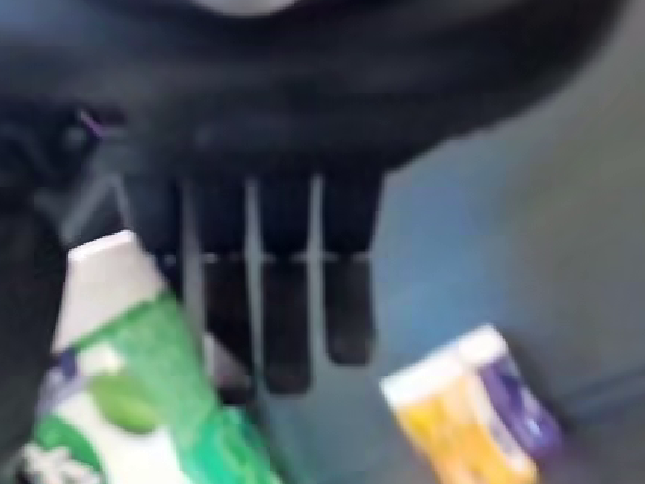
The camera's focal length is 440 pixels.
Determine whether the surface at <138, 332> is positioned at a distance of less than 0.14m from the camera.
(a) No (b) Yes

b

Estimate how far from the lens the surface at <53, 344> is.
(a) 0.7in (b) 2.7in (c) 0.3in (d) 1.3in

b

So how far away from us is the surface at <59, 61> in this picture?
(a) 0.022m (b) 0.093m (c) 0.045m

c

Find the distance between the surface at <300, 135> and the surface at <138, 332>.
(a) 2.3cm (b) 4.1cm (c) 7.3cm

c

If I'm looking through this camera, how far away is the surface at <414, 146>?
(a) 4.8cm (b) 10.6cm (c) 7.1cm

c

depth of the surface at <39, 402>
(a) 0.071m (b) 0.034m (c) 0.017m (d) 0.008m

a

